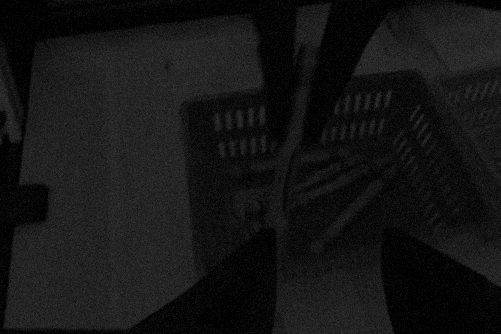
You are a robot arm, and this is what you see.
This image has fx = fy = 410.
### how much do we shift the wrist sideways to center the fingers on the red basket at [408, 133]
2.7 inches right

